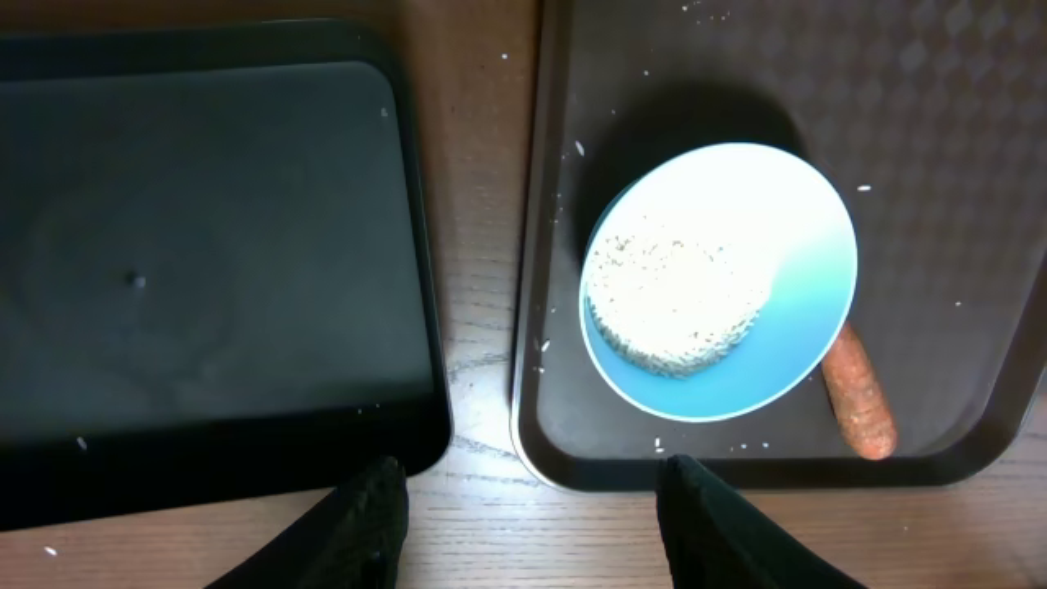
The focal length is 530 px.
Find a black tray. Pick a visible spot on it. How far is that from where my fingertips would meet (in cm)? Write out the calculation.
Where the fingertips would meet: at (522, 482), depth ≈ 9.5 cm
Black tray: at (223, 359), depth ≈ 24.9 cm
Forward = object depth - fingertip depth = 24.9 - 9.5 = 15.4 cm
Right of the fingertips ≈ -14.3 cm
Down from the fingertips ≈ -0.3 cm
Total distance = sqrt(forward^2 + right^2 + down^2) = sqrt(15.4^2 + (-14.3)^2 + (-0.3)^2) = 21.0 cm
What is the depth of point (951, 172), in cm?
26.6
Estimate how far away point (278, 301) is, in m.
0.24
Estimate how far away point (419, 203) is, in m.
0.24
